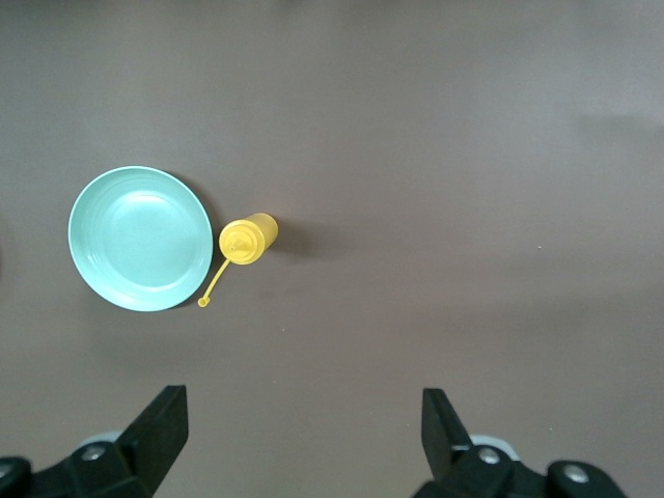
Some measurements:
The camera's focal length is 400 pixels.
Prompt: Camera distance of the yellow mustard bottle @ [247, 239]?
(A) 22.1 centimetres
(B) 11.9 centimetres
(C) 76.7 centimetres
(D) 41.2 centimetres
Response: D

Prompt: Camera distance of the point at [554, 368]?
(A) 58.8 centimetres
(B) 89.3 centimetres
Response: A

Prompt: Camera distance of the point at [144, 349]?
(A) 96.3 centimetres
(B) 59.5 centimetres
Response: B

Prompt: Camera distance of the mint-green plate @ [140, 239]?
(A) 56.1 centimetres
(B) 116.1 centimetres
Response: A

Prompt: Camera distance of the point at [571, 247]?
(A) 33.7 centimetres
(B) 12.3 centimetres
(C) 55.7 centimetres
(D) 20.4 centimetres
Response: C

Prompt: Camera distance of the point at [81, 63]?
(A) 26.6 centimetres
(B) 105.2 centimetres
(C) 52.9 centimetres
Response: C

